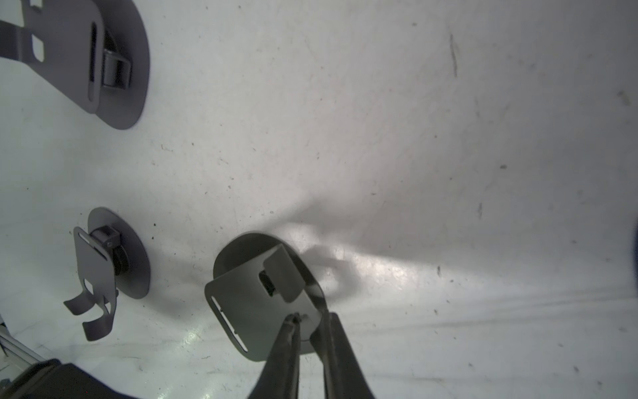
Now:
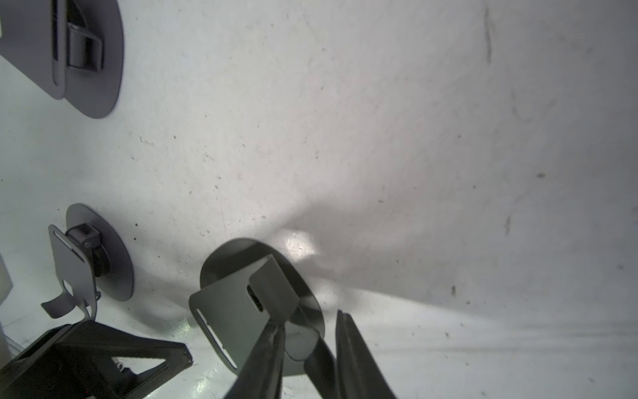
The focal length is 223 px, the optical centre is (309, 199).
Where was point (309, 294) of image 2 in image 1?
[313, 282]
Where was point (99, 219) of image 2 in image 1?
[120, 221]
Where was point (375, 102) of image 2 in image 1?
[366, 110]
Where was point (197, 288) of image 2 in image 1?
[211, 279]
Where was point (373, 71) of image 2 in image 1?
[363, 85]
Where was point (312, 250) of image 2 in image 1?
[315, 241]
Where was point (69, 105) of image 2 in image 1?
[98, 118]
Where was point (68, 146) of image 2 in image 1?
[93, 155]
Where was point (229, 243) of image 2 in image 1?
[240, 238]
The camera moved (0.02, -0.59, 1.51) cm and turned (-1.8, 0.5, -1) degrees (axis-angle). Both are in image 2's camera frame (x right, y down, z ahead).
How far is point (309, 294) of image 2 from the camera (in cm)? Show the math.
Same point in image 1: (313, 282)
Lens distortion: small
Without the rotation = (313, 282) rotated by (1.8, -0.5, 1) degrees = (310, 274)
Disparity in y = 274 - 294 = -20 px
Pixels from centre = 274 - 199 = 75 px
Depth = (focal length × move down - pixels from centre × move ahead) / disparity = (223 × (-0.59) - 75 × 1.51) / (-20) = (-131.57 - 113.25) / (-20) = -244.82 / (-20) = 12.2 cm
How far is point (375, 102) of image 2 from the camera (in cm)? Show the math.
Same point in image 1: (366, 110)
Lens distortion: small
Without the rotation = (366, 110) rotated by (1.8, -0.5, 1) degrees = (366, 103)
Disparity in x = 366 - 375 = -9 px, too small to triangulate
Estimated depth ≈ 8.2 cm
